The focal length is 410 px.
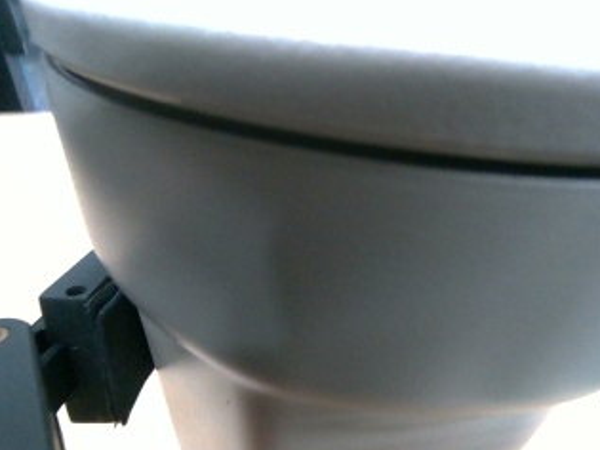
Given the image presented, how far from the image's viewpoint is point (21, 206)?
1.015 feet

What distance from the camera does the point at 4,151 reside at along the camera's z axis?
0.383 metres

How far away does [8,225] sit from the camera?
0.289 m

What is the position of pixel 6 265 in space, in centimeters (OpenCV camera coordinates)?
(-17.7, 2.5, 25.3)

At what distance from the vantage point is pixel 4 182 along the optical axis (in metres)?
0.340

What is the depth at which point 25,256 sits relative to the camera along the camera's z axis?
0.859ft

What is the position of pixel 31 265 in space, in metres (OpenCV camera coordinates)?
(-0.163, 0.025, 0.254)

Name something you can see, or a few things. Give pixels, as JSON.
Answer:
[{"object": "cup", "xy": [383, 273]}]

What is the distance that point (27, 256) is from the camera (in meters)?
0.262

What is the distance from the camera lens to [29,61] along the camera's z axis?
1314mm

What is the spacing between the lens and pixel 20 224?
0.955ft
